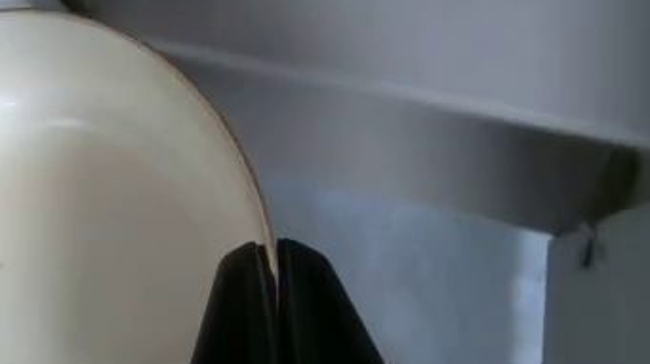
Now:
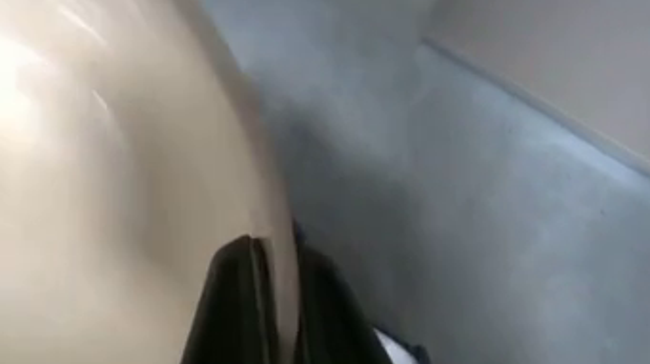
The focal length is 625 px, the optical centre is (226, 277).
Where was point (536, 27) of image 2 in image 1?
[273, 131]
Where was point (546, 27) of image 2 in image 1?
[280, 129]
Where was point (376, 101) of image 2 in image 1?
hidden
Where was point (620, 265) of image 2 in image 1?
[425, 278]
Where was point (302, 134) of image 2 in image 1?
hidden
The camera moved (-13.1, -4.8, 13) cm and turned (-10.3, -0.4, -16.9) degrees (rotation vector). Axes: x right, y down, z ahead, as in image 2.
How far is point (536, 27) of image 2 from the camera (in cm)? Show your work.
In image 1: (273, 131)
Lens distortion: small
Without the rotation = (273, 131) rotated by (10.3, 0.4, 16.9) degrees = (340, 30)
Shift in x = 340 - 536 = -196 px
Pixels from centre = 340 - 226 = 114 px
Depth = (focal length · move right - pixels from centre · move ahead) / shift = (625 · (-13.1) - 114 · 13) / (-196) = (-8187.5 - 1482) / (-196) = -9669.5 / (-196) = 49.3 cm
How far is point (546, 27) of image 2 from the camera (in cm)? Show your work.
In image 1: (280, 129)
Lens distortion: small
Without the rotation = (280, 129) rotated by (10.3, 0.4, 16.9) degrees = (348, 30)
Shift in x = 348 - 546 = -198 px
Pixels from centre = 348 - 226 = 122 px
Depth = (focal length · move right - pixels from centre · move ahead) / shift = (625 · (-13.1) - 122 · 13) / (-198) = (-8187.5 - 1586) / (-198) = -9773.5 / (-198) = 49.4 cm
